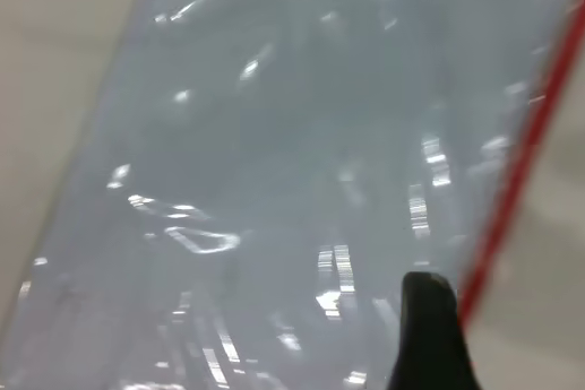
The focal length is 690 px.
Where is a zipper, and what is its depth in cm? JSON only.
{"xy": [538, 114], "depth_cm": 31.7}
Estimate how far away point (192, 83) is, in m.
0.371
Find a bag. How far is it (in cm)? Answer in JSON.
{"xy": [313, 149], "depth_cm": 34.8}
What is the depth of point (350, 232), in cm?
34.1
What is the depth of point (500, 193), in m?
0.320
